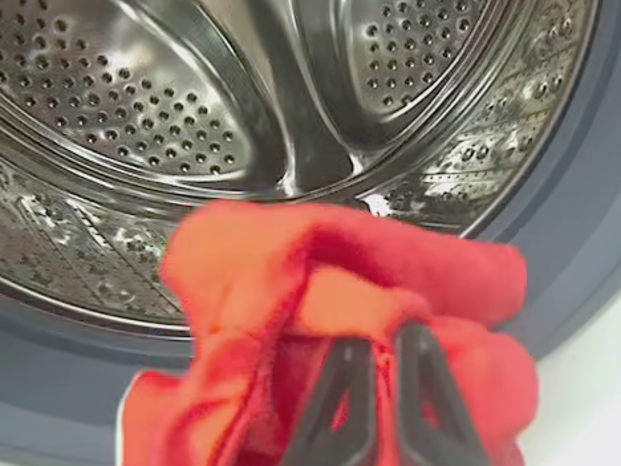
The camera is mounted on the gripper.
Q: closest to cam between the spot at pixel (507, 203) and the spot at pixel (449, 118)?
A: The spot at pixel (507, 203).
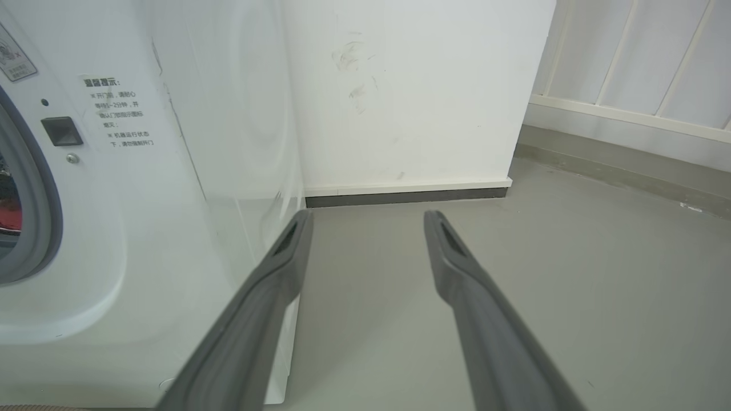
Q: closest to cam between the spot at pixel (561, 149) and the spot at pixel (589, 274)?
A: The spot at pixel (589, 274).
